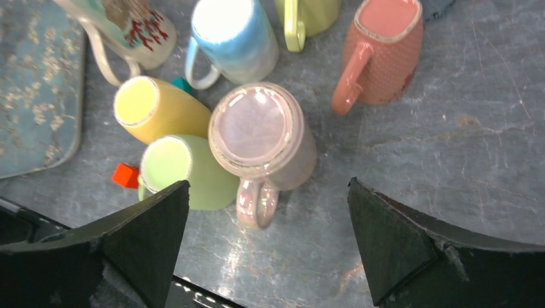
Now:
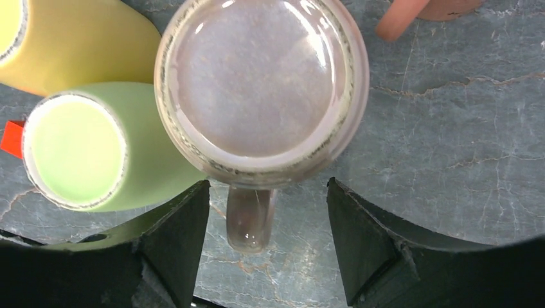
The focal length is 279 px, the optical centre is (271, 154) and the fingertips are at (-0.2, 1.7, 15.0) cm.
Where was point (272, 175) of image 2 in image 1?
[257, 168]
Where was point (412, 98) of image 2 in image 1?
[365, 150]
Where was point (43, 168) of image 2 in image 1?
[149, 171]
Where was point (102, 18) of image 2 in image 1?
[184, 105]
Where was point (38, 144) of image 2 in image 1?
[149, 160]
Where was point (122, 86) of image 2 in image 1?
[191, 136]
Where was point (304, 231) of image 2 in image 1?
[295, 242]
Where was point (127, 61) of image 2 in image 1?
[193, 127]
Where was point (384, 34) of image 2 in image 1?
[334, 110]
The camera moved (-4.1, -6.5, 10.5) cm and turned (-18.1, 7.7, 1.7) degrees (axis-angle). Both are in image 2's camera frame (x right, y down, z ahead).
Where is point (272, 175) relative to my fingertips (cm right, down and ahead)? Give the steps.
Match in image 1: (257, 168)
Lens distortion: small
Without the rotation = (257, 168) rotated by (18.1, -7.7, -1.7) degrees = (217, 78)
Shift in y = 78 - 175 = -97 px
Pixels from centre = 78 - 154 = -76 px
Depth = (focal length · move down - pixels from centre · move ahead) / shift = (279 · (-6.5) - (-76) · 10.5) / (-97) = (-1813.5 - (-798)) / (-97) = -1015.5 / (-97) = 10.5 cm
Right of the camera = (x - centre x) · depth / focal length = (272 - 271) · 10.5 / 279 = 0.0 cm
Down from the camera = (y - centre y) · depth / focal length = (175 - 154) · 10.5 / 279 = 0.8 cm
Offset = (right, down, depth) - fingertips = (0.0, 0.8, 10.5) - (-0.2, 1.7, 15.0) = (0.2, -0.9, -4.5) cm
Between the fingers? no
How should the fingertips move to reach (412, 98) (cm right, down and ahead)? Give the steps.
Match in image 1: (365, 150)
Lens distortion: small
Without the rotation = (365, 150) rotated by (18.1, -7.7, -1.7) degrees = (327, 58)
Shift in x = 327 - 412 = -85 px
Pixels from centre = 327 - 271 = 56 px
Depth = (focal length · move right - pixels from centre · move ahead) / shift = (279 · (-4.1) - 56 · 10.5) / (-85) = (-1143.9 - 588) / (-85) = -1731.9 / (-85) = 20.4 cm
Right of the camera = (x - centre x) · depth / focal length = (412 - 271) · 20.4 / 279 = 10.3 cm
Down from the camera = (y - centre y) · depth / focal length = (98 - 154) · 20.4 / 279 = -4.1 cm
Offset = (right, down, depth) - fingertips = (10.3, -4.1, 20.4) - (-0.2, 1.7, 15.0) = (10.5, -5.8, 5.4) cm
Between the fingers? no
